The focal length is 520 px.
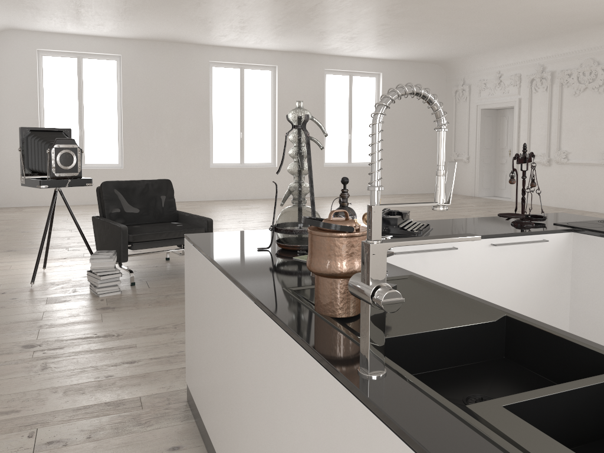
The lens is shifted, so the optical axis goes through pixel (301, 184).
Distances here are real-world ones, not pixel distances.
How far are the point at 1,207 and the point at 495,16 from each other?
35.8 ft

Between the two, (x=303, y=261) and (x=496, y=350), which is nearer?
(x=496, y=350)

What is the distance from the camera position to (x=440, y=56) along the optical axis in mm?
14093

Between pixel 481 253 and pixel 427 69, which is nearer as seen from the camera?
pixel 481 253

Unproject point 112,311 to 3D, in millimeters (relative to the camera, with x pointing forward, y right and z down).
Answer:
(4236, -1536, 1026)

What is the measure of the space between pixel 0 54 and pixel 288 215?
1131 cm

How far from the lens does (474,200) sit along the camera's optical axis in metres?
13.4

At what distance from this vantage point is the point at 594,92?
1107 centimetres

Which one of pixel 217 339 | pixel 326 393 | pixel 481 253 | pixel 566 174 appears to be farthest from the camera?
pixel 566 174

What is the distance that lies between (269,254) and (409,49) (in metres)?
11.9

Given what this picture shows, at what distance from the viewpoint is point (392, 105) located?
14899mm

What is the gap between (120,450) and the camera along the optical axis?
230 cm

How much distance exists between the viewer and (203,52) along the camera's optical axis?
41.9 feet

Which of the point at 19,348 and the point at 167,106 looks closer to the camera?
the point at 19,348

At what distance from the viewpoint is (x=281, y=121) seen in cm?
1365

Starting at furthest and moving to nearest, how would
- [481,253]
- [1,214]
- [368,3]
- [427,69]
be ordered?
1. [427,69]
2. [1,214]
3. [368,3]
4. [481,253]

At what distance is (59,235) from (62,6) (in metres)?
4.22

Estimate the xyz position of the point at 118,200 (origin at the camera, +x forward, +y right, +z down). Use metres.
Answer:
(5.59, -1.97, 0.17)

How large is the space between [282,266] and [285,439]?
0.71 metres

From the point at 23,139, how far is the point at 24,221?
15.4ft

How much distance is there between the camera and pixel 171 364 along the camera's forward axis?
321 centimetres

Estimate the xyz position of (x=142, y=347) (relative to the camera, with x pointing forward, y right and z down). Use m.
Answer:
(3.47, -1.06, 1.08)

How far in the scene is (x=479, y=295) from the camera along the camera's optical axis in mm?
2728
